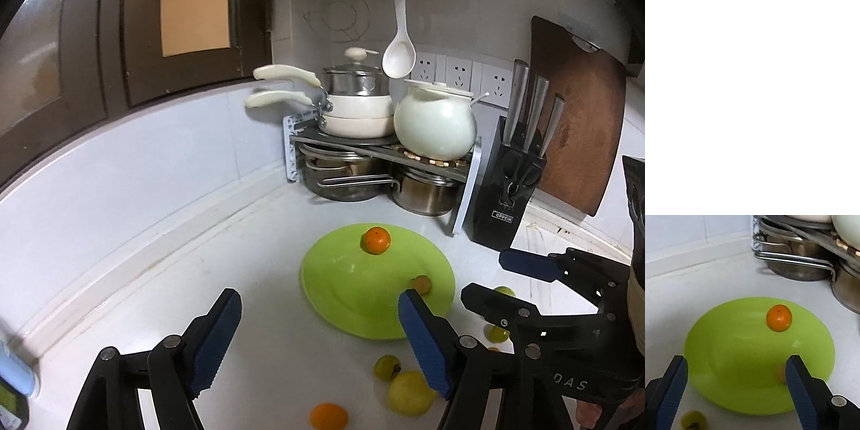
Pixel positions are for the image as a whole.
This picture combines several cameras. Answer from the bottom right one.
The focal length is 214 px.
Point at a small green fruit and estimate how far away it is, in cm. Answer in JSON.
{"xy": [694, 420], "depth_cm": 20.7}
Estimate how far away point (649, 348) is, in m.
0.328
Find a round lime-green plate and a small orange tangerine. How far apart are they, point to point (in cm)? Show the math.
Round lime-green plate: pixel (733, 396), depth ~ 24.2 cm
Small orange tangerine: pixel (779, 318), depth ~ 32.5 cm
Difference across the image ~ 11.3 cm
Depth difference = 32.5 - 24.2 = 8.3 cm
Total distance = sqrt(difference across the image**2 + depth difference**2) = sqrt(11.3**2 + 8.3**2) = 14.0 cm
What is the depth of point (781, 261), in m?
0.405
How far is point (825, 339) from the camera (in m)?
0.300
